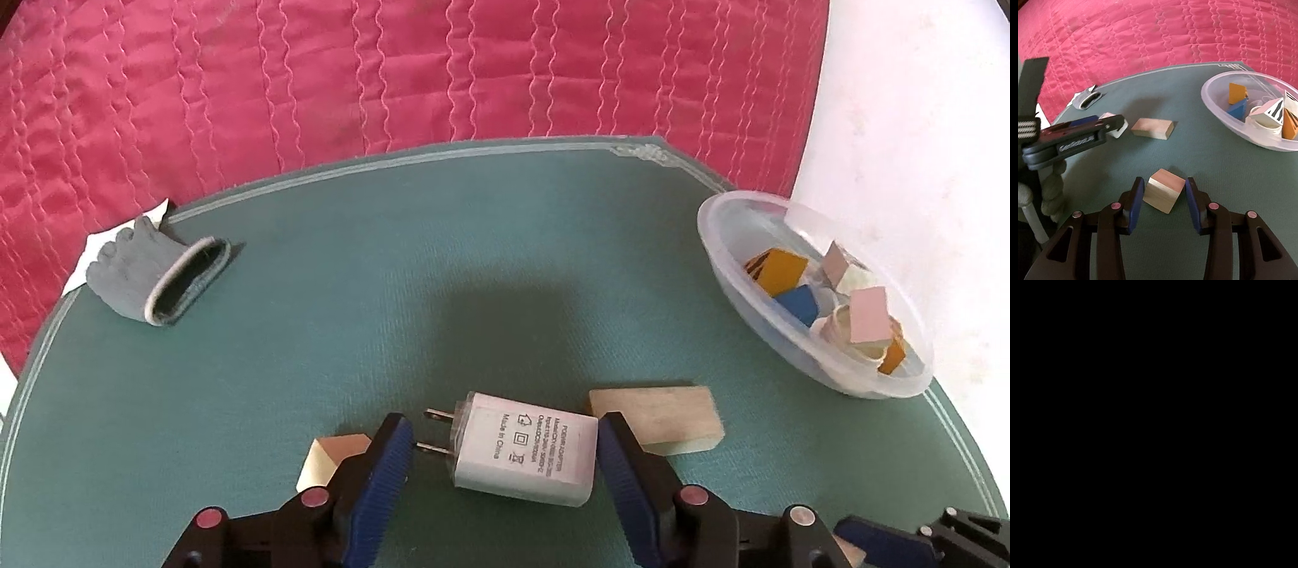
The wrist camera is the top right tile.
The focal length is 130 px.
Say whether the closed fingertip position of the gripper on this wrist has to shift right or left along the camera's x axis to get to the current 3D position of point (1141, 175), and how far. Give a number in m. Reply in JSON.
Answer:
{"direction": "left", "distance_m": 0.026}

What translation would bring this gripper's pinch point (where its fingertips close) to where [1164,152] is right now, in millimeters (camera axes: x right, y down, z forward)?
(1, -26, 42)

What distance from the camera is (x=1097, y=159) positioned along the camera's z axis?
196mm

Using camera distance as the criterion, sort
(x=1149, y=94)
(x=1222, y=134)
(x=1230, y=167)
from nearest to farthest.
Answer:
(x=1230, y=167) → (x=1222, y=134) → (x=1149, y=94)

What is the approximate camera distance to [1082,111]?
374mm

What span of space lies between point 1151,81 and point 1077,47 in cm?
43.4

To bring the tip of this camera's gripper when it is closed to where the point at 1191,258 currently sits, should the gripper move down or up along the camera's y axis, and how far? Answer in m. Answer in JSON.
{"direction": "down", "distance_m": 0.058}

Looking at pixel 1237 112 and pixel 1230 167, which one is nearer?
pixel 1230 167

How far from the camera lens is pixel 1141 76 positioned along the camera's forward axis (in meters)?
0.444

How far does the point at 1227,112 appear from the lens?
174 mm

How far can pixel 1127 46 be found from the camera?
1.383 ft

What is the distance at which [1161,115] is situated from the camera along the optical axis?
23.1 cm

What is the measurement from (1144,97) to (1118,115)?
0.489 feet

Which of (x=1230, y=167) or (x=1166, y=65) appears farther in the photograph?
(x=1166, y=65)

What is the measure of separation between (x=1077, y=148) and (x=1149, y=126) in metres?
0.112

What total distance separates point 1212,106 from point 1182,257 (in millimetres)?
171

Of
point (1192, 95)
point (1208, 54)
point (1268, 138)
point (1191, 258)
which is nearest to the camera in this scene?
point (1191, 258)

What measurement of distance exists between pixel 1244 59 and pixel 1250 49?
54mm

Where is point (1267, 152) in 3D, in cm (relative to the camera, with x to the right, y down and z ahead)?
(13.6, 1.4, 12.3)

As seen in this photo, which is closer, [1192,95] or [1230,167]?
[1230,167]

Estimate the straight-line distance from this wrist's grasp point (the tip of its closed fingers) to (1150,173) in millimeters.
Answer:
30

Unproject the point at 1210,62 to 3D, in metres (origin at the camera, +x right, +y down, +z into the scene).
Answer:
(0.192, -0.289, 0.404)

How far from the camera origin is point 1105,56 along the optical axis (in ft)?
1.474

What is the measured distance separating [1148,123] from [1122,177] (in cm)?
8.7

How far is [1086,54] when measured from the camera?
44.2cm

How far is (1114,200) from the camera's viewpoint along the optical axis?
137 mm

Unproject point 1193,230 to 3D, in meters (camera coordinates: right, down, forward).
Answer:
(0.031, 0.080, 0.095)
